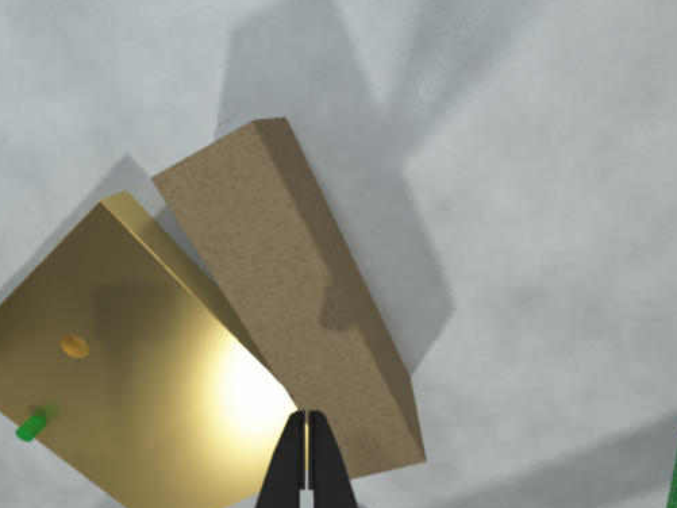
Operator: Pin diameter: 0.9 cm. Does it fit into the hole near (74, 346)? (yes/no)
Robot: yes
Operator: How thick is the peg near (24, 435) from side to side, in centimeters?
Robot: 1.2
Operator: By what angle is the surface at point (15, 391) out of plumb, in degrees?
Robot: 90
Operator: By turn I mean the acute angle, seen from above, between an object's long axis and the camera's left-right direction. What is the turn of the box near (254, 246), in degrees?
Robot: 65
